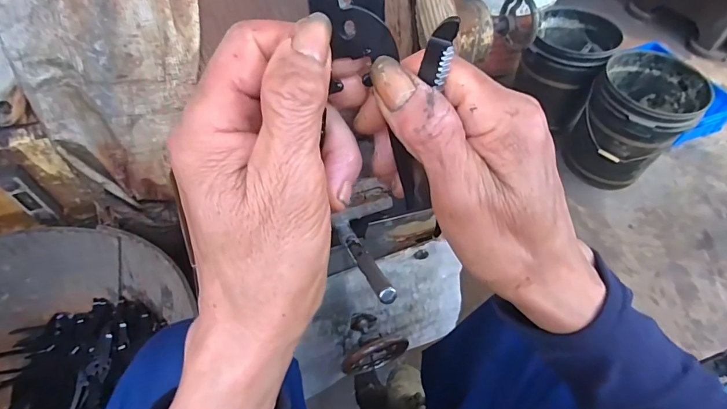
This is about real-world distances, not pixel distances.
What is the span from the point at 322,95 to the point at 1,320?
2.579 ft

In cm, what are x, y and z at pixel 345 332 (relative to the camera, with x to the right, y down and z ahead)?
(-3.0, 21.0, 67.2)

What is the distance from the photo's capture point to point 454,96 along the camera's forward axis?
0.166 m

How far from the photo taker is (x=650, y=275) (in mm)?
1505

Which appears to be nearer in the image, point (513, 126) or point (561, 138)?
point (513, 126)

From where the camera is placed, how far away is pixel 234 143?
0.470ft

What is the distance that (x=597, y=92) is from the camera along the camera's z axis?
1.548m

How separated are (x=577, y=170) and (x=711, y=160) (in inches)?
24.63

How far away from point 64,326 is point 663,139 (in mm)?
1812

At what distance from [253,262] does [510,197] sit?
0.099 meters

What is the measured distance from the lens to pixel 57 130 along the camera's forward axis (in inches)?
20.52

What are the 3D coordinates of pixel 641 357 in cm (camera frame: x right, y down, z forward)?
(13.6, 7.5, 20.0)

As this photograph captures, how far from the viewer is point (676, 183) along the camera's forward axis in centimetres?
173.3

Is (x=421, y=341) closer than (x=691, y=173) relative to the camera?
Yes

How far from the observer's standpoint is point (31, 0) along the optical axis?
468 millimetres

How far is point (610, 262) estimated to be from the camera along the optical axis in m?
1.530

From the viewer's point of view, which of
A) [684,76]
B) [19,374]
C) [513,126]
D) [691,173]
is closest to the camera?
[513,126]

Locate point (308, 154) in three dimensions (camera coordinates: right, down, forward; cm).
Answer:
(-1.9, -1.7, 13.9)

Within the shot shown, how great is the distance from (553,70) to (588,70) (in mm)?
143

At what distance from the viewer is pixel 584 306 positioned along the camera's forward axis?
0.607 feet

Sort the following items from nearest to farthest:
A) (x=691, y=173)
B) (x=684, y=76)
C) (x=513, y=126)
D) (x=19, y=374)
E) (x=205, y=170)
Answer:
(x=205, y=170)
(x=513, y=126)
(x=19, y=374)
(x=684, y=76)
(x=691, y=173)

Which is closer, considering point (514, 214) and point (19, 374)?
point (514, 214)

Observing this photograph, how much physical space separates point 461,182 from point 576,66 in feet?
5.685
